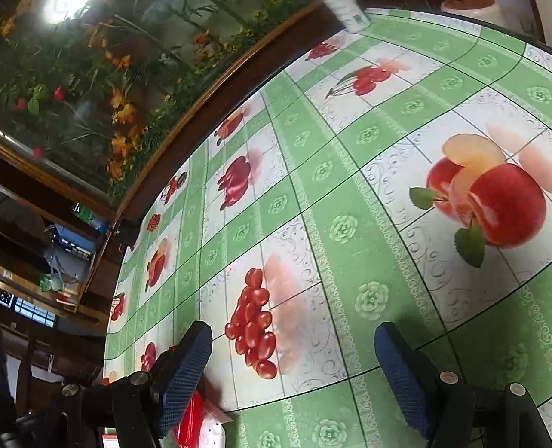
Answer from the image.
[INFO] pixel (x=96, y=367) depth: 281 cm
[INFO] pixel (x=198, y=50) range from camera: 95 cm
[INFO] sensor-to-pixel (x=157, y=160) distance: 118 cm
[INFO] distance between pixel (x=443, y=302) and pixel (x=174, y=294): 30 cm
